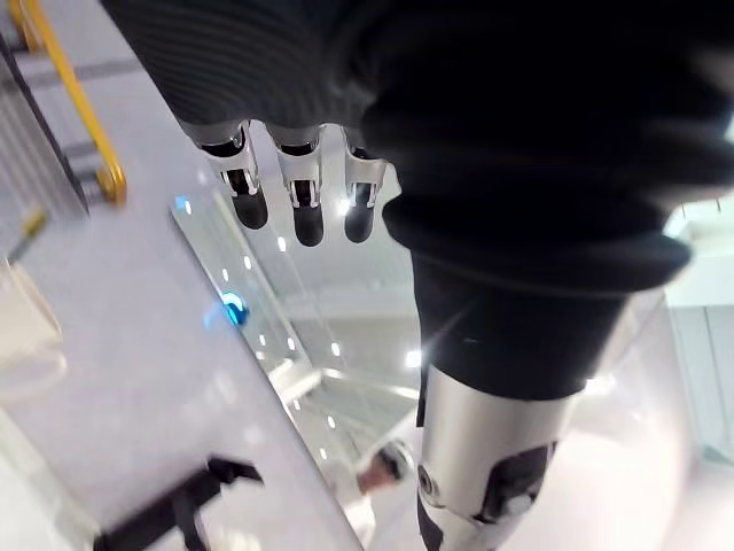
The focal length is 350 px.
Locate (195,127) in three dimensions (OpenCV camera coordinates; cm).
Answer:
(-4.1, -3.6, 8.0)

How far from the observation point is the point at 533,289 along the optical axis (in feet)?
0.194

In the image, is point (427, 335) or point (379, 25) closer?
point (379, 25)

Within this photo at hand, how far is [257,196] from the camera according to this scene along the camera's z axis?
152mm

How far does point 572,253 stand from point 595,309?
0.52 inches

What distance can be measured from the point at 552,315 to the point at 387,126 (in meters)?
0.043

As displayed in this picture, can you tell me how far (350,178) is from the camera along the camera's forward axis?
142 millimetres

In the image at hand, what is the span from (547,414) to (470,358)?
0.017 m

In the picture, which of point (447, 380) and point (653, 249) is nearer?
point (653, 249)

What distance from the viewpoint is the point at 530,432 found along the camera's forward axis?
0.068 meters

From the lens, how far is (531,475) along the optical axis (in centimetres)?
7.9

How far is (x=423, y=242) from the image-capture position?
0.062 meters

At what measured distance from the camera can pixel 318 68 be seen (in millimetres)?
56

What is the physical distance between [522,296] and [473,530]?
0.065 meters

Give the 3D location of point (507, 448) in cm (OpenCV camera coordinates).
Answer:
(2.9, 3.5, 7.5)

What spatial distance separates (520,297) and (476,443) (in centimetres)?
3.6

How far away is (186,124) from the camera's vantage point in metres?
0.078

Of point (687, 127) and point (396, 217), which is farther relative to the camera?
point (396, 217)

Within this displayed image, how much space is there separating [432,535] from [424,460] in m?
0.023

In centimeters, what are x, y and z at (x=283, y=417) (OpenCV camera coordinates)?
(-15.6, 22.2, 58.4)

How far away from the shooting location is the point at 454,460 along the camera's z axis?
81 mm
